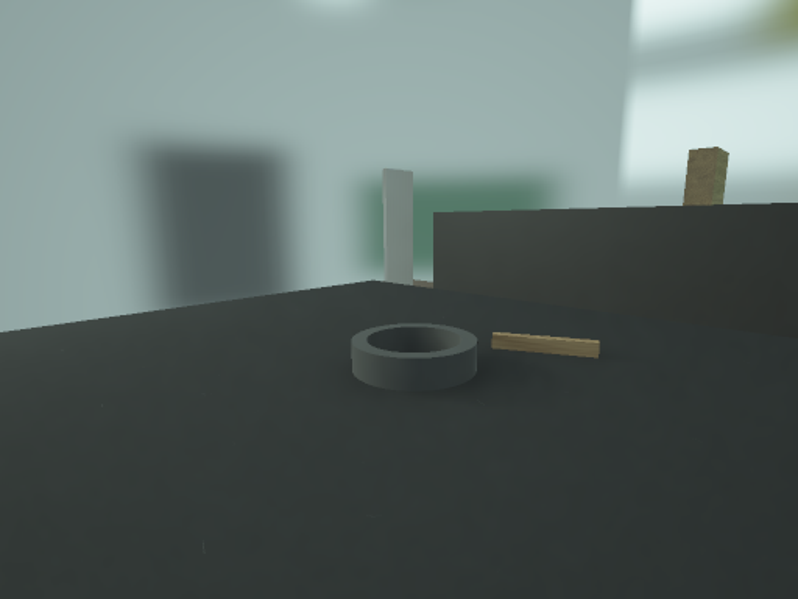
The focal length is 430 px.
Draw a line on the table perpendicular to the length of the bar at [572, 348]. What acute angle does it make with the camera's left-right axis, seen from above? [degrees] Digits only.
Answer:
70
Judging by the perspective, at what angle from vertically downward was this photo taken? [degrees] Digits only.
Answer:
79
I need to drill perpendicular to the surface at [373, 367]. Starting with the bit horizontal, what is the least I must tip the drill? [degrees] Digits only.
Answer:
0
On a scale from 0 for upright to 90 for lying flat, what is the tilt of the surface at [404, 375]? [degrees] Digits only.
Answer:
0
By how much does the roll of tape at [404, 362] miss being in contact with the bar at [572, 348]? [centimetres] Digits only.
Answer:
3.8
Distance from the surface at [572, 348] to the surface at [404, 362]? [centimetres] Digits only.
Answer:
16.5
